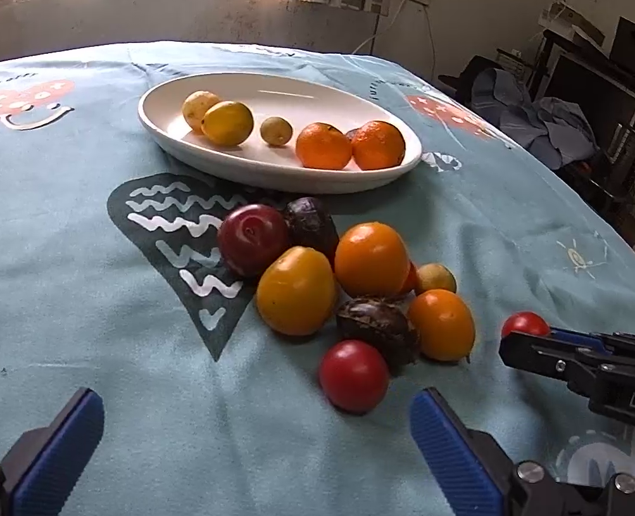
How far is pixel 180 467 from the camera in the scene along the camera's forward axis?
0.123m

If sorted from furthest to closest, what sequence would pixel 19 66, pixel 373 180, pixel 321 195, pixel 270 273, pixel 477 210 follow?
pixel 19 66 → pixel 477 210 → pixel 321 195 → pixel 373 180 → pixel 270 273

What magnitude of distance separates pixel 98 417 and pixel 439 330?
154 mm

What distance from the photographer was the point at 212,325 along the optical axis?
0.180 m

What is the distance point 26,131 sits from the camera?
0.263m

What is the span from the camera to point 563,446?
0.161 meters

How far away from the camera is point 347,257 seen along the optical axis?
0.610ft

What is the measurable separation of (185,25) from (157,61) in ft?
2.100

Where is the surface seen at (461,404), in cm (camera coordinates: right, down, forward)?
(7.4, 7.1, 17.6)

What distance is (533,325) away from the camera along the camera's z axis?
18.2 cm

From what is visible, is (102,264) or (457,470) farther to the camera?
(102,264)

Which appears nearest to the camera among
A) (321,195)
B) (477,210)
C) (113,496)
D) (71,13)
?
(113,496)

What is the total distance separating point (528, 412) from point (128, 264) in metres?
0.230

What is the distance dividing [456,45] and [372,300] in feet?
4.908

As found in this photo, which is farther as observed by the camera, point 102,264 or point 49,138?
point 49,138

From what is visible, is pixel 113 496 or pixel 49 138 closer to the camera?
pixel 113 496

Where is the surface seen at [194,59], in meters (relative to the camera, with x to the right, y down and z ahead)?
(-0.166, -0.290, 0.489)

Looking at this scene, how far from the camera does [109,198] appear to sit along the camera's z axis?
22.6 centimetres

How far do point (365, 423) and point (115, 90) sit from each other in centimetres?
39.8

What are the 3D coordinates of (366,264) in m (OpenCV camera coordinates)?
(0.023, 0.003, 0.181)

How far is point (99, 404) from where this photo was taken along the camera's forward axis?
3.83 inches

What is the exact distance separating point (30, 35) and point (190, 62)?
2.444 feet

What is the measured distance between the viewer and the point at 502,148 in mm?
482
